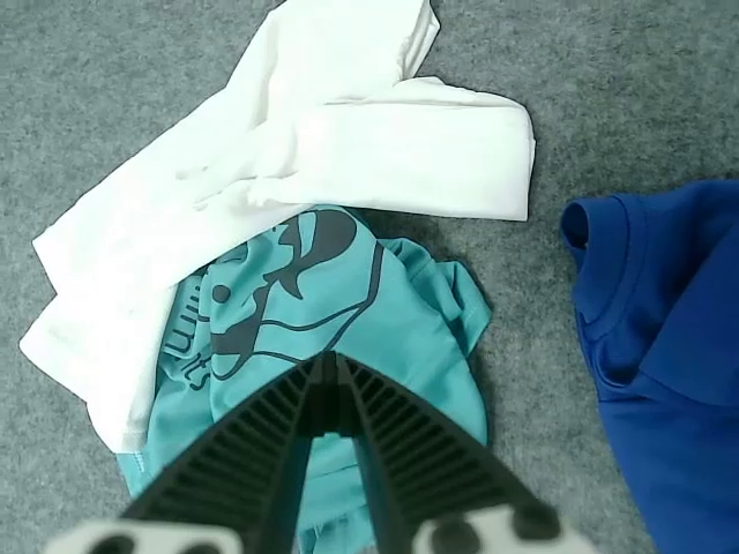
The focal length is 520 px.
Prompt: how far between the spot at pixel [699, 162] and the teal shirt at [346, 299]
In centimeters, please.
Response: 18.6 centimeters

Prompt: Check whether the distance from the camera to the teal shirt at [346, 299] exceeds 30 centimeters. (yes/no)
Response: no

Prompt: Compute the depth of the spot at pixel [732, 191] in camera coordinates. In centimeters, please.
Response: 22.9 centimeters

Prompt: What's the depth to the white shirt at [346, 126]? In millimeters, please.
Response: 272 millimeters

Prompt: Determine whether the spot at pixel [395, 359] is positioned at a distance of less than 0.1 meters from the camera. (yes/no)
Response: no

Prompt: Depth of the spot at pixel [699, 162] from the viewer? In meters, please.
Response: 0.257 meters

